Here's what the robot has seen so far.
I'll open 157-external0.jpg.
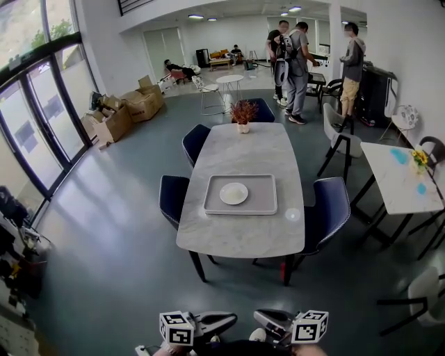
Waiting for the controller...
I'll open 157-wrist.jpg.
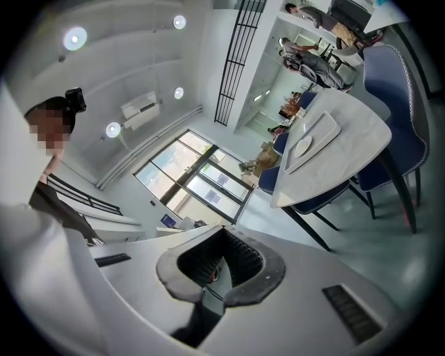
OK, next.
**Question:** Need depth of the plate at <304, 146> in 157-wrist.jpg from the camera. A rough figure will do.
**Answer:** 0.5 metres

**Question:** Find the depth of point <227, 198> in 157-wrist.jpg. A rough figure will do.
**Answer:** 3.9 metres

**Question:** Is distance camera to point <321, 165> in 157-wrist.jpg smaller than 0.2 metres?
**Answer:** No

